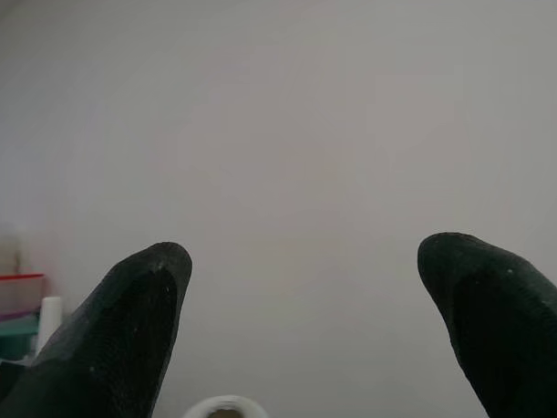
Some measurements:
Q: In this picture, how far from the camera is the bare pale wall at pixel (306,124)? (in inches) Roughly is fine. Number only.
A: 31
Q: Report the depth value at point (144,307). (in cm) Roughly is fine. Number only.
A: 7
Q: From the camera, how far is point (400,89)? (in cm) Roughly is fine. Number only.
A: 78
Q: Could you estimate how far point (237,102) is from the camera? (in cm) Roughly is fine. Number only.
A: 86
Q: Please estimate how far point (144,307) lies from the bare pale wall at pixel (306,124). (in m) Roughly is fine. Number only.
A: 0.76
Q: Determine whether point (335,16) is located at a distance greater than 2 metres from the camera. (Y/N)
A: N
